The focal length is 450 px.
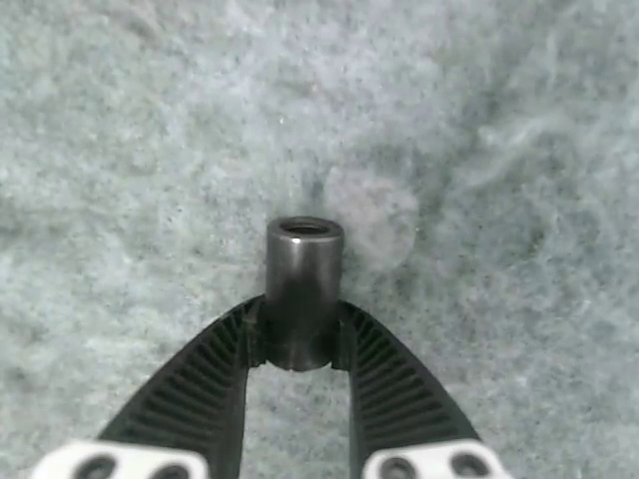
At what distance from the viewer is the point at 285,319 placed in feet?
0.369

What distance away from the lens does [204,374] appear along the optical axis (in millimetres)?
97

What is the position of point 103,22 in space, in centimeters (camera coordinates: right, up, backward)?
(-6.1, 5.8, -12.1)

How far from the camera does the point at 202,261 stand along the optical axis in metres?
0.130

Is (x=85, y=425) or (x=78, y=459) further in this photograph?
(x=85, y=425)

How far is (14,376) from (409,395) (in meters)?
0.116

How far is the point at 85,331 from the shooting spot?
13.1 centimetres

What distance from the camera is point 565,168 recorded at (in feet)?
0.419

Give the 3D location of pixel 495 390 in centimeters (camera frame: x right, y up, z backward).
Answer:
(5.0, -4.5, -13.6)

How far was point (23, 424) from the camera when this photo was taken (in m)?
0.134

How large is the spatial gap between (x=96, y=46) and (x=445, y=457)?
129 mm

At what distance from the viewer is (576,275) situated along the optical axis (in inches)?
5.19

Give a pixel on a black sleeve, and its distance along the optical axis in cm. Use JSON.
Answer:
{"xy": [302, 284], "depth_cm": 11.0}

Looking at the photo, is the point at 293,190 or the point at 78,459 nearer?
the point at 78,459

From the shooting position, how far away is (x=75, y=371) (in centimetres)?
13.2

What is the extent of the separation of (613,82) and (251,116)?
101 millimetres

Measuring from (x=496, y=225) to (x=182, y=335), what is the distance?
0.097m
